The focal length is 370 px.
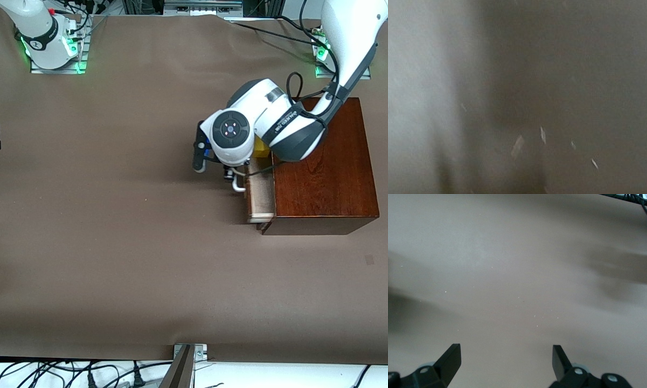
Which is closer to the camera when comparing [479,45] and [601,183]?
[479,45]

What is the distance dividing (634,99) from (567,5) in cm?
9.2

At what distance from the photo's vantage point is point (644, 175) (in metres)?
0.301

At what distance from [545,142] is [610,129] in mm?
54

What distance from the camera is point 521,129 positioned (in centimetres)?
28.4

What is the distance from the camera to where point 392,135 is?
0.904 feet

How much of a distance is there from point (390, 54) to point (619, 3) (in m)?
0.167

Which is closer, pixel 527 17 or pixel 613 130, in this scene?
pixel 527 17

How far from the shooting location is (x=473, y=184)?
0.943 feet

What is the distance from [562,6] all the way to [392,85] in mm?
131

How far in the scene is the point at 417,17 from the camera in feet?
0.866

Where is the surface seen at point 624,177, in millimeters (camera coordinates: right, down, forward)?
(90, 68, 299)

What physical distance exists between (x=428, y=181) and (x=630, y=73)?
0.174 metres

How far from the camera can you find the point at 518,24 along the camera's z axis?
0.271 meters

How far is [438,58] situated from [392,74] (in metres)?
0.032

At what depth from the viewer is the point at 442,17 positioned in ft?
0.871

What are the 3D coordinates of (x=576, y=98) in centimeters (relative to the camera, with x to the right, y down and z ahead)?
(4.6, 0.1, 28.4)

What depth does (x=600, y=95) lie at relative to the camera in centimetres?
28.6

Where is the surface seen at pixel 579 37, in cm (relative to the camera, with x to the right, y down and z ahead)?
(4.7, -4.5, 27.7)

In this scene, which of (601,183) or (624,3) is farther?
(601,183)

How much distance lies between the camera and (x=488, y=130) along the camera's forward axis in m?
0.282
